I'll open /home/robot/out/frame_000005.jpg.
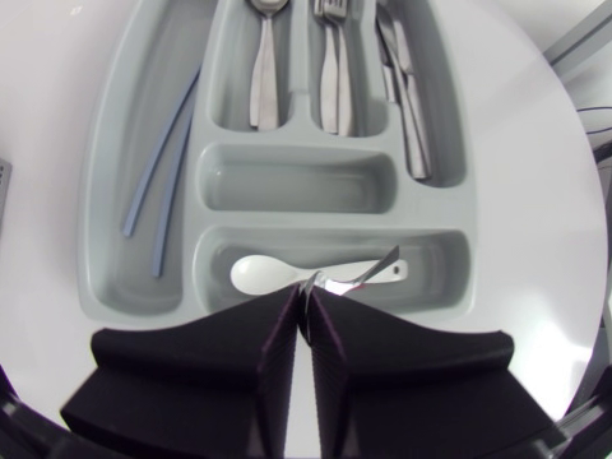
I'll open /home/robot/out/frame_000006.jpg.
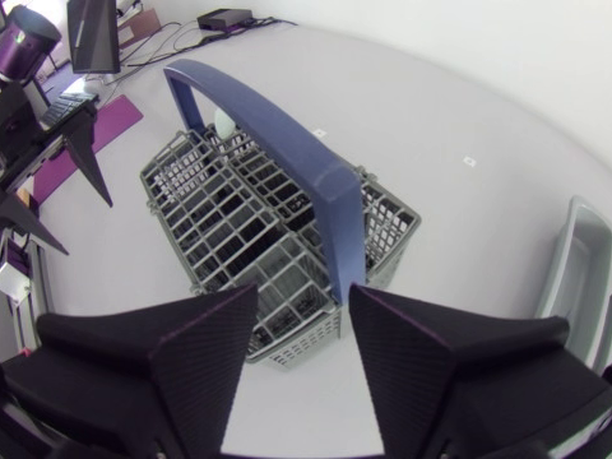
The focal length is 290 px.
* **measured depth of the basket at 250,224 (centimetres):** 20.0
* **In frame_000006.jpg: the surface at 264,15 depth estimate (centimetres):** 84.3
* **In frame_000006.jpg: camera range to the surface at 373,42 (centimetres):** 63.1
